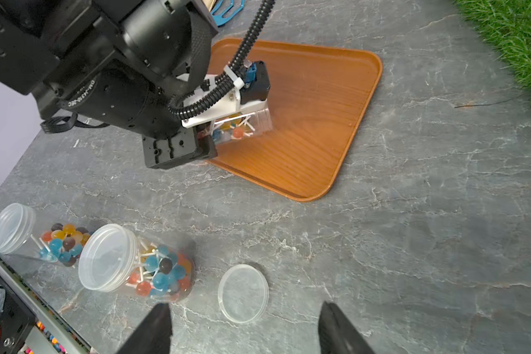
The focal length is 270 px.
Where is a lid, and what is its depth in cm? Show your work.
Pixel: (244, 283)
Endpoints: (218, 293), (268, 293)
Apparent size = 268 - 218 = 50 px
Physical size: about 5.8 cm
Distance from the camera = focal length * physical size / apparent size = 270 * 5.8 / 50 = 31.3 cm
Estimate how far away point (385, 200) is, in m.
0.29
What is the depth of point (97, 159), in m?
0.51
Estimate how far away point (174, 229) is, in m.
0.38
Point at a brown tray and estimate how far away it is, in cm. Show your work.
Pixel: (322, 80)
Endpoints: (263, 186), (323, 46)
Apparent size = sqrt((323 - 263)^2 + (186 - 46)^2) = 152 px
Physical size: about 22.1 cm
Distance from the camera = focal length * physical size / apparent size = 270 * 22.1 / 152 = 39.3 cm
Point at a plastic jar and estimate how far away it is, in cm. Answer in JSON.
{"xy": [133, 266], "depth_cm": 24.8}
